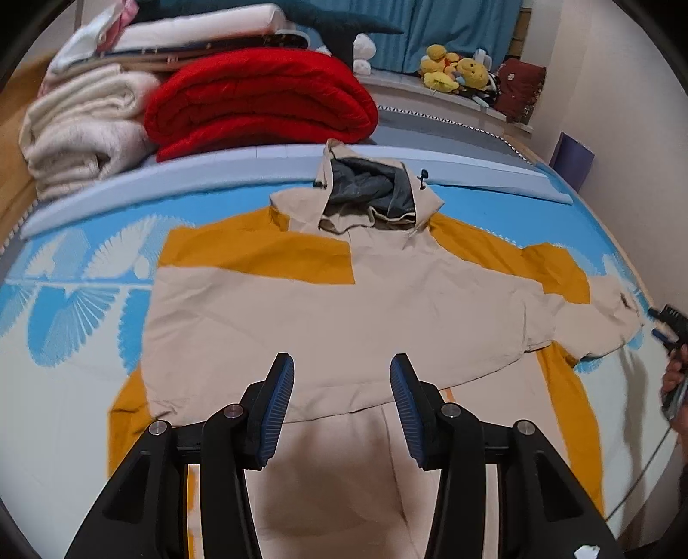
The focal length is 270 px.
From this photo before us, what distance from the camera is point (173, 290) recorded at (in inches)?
10.44

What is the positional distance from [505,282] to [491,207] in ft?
0.852

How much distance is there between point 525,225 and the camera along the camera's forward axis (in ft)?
1.660

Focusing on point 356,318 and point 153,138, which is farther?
point 153,138

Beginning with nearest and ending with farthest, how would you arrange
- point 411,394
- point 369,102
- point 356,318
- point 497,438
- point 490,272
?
point 497,438, point 411,394, point 356,318, point 490,272, point 369,102

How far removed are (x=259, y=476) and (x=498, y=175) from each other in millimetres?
855

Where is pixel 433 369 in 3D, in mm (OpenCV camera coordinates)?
(100, 85, 269)

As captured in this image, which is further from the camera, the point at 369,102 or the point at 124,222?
the point at 369,102

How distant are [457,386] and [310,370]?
6.31 inches

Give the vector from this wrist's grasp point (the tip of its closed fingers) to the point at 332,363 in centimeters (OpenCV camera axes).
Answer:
(-1.0, 3.7, 13.1)

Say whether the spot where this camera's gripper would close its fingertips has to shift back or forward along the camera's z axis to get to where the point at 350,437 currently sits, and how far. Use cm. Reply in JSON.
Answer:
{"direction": "forward", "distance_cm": 8.6}

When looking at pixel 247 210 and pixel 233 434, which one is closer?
pixel 233 434

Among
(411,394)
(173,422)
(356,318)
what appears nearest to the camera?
(411,394)

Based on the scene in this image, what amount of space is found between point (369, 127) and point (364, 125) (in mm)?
19

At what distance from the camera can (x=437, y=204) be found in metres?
0.367

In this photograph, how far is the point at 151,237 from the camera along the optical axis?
0.359 meters

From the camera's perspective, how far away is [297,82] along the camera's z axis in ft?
1.375

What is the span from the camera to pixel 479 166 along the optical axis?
2.087 ft

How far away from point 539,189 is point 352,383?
34.10 inches

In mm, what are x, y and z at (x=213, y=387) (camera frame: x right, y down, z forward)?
(-126, 92, 224)

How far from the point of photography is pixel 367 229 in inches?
15.14

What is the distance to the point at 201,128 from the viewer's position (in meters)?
0.468

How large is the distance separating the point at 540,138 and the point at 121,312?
5.540 feet

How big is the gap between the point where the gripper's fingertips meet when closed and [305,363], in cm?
13.7

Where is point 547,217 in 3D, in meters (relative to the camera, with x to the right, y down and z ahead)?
(0.582, -0.212, 0.563)

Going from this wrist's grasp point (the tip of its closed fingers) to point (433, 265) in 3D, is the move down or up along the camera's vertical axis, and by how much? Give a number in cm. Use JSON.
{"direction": "up", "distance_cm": 7.4}

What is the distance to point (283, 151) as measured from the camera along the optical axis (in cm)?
52.5
